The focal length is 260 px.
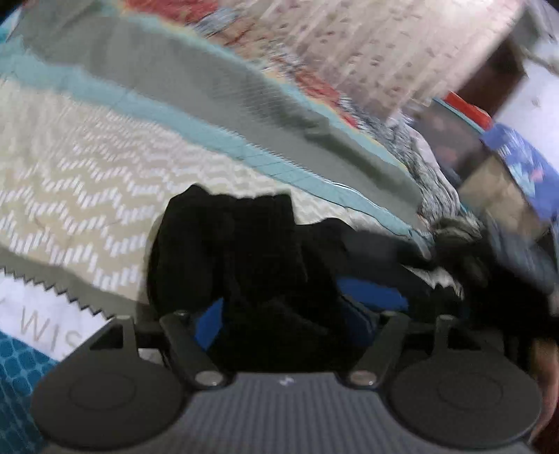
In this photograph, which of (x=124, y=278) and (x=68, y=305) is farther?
(x=124, y=278)

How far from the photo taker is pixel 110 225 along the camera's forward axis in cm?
17.2

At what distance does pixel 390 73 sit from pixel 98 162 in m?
1.53

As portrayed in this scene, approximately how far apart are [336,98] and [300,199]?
2.833 ft

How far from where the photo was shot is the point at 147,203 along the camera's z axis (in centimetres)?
21.4

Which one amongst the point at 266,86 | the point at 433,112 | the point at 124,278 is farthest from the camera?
the point at 433,112

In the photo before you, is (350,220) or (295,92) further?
(295,92)

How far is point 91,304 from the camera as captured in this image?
5.00 inches

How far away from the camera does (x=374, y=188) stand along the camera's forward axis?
2.329 ft

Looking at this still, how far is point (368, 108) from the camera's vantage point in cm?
139.0

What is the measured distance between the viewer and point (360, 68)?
116.9cm

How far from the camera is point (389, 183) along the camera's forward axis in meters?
0.76

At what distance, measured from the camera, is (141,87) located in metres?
0.35

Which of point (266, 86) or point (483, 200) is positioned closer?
point (266, 86)

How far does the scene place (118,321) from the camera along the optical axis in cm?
8.3

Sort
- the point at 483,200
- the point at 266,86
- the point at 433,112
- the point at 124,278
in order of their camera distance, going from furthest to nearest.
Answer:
the point at 433,112
the point at 483,200
the point at 266,86
the point at 124,278

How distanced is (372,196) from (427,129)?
995 mm

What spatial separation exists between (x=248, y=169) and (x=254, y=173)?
1.0cm

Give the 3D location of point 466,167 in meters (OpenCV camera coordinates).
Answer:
(0.888, -0.353, 1.016)

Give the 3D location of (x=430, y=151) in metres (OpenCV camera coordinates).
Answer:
(0.717, -0.432, 1.086)

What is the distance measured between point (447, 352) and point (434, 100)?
168.7cm

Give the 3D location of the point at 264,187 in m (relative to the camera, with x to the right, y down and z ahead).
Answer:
(-0.031, -0.075, 0.372)

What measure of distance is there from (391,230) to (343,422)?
1.869 ft
